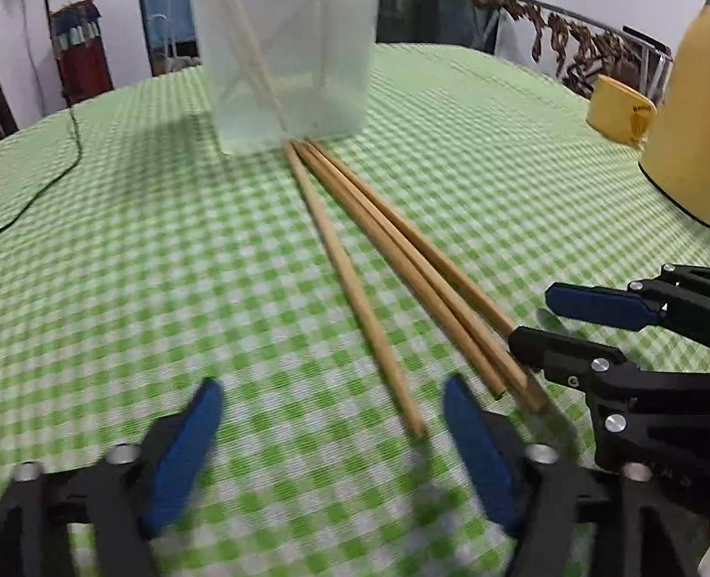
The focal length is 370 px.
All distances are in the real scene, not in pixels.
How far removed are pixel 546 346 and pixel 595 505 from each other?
83 millimetres

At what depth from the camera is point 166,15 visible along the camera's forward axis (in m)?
1.973

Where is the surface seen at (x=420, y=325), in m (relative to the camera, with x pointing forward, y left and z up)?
(0.165, -0.030, -0.017)

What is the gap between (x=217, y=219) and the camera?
20.9 cm

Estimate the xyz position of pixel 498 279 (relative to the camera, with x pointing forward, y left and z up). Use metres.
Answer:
(0.187, -0.078, 0.005)

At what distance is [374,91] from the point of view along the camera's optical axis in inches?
14.91

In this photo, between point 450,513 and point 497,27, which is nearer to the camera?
point 450,513

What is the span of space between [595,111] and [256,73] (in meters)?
0.459

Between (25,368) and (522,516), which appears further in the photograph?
(25,368)

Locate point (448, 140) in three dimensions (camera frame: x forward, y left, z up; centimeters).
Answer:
(29.8, -8.4, 13.1)

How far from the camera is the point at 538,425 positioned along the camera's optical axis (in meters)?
0.132

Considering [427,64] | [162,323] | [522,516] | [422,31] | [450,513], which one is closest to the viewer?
[522,516]

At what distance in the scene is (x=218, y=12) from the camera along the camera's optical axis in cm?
17.8

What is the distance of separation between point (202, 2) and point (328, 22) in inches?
3.61

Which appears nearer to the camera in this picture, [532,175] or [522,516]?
[522,516]

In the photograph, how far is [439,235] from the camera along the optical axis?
20.9cm

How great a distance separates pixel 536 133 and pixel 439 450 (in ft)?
1.179

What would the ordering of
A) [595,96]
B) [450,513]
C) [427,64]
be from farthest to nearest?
[427,64], [595,96], [450,513]

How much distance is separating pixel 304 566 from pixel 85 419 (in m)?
0.109

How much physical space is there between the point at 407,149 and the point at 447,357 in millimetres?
190

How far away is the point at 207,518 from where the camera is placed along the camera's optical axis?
4.01 inches

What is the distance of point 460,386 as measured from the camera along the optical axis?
0.354 feet

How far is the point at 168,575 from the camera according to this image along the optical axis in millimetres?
84
